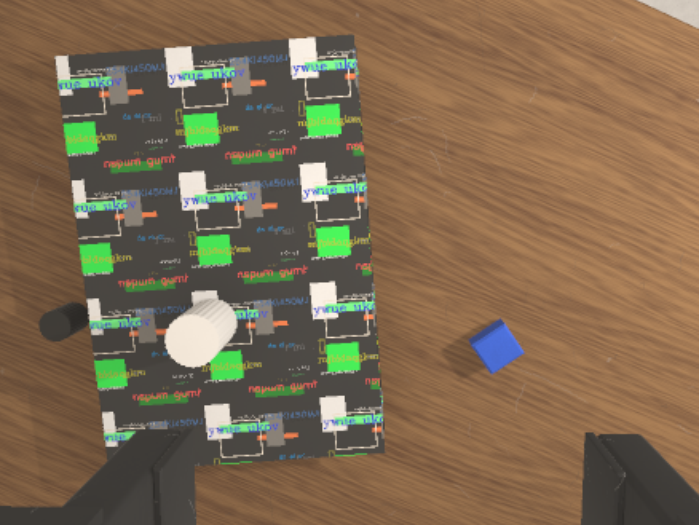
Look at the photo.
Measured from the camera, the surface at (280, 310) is 11.3 in away.
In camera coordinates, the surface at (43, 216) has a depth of 12.3 in.
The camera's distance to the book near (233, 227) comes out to 11.1 in.
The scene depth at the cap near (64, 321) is 11.9 in.
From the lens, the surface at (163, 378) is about 11.7 in away.
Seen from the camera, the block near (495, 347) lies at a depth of 11.7 in.
